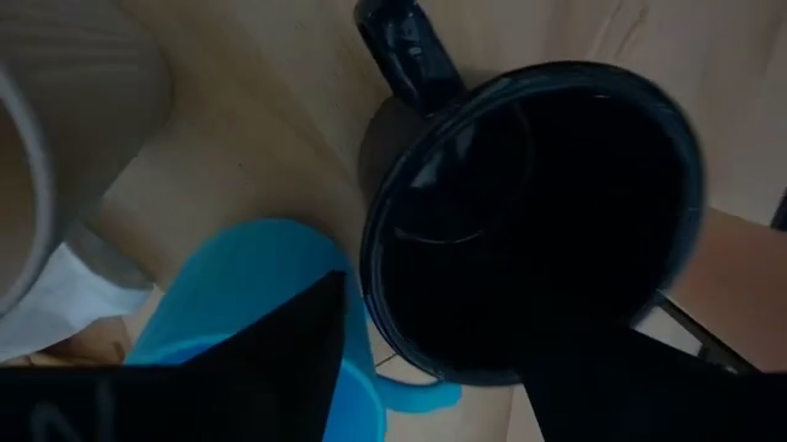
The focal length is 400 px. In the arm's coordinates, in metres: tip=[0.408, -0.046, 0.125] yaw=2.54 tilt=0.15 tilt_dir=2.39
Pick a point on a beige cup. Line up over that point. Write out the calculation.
Beige cup: pixel (64, 161)
Where the gripper would land: (388, 192)
Offset right in the image ≈ -0.074 m
Offset up in the image ≈ 0.043 m
Image right, in the arm's axes = (cos(yaw), sin(yaw)) = (cos(2.54), sin(2.54)) = (-0.824, 0.566)
Image up, in the arm's axes = (-sin(yaw), cos(yaw)) = (-0.566, -0.824)
Move = offset right × image right + offset up × image up = -0.074 × (-0.824, 0.566) + 0.043 × (-0.566, -0.824) = (0.037, -0.077) m
New position = tip + move = (0.408, -0.046) + (0.037, -0.077) = (0.445, -0.123) m
Length of the move = √(0.037² + (-0.077)²) = 0.085 m
Lined up before the move (within 0.02 m)? 0.085 ≥ 0.02, so no
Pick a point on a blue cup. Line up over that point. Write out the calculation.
Blue cup: pixel (268, 257)
Where the gripper would land: (388, 192)
Offset right in the image ≈ -0.053 m
Offset up in the image ≈ -0.011 m
Image right, in the arm's axes = (cos(yaw), sin(yaw)) = (cos(2.54), sin(2.54)) = (-0.824, 0.566)
Image up, in the arm's axes = (-sin(yaw), cos(yaw)) = (-0.566, -0.824)
Move = offset right × image right + offset up × image up = -0.053 × (-0.824, 0.566) + (-0.011) × (-0.566, -0.824) = (0.050, -0.021) m
New position = tip + move = (0.408, -0.046) + (0.050, -0.021) = (0.458, -0.067) m
Length of the move = √(0.050² + (-0.021)²) = 0.054 m
Lined up before the move (within 0.02 m)? 0.054 ≥ 0.02, so no
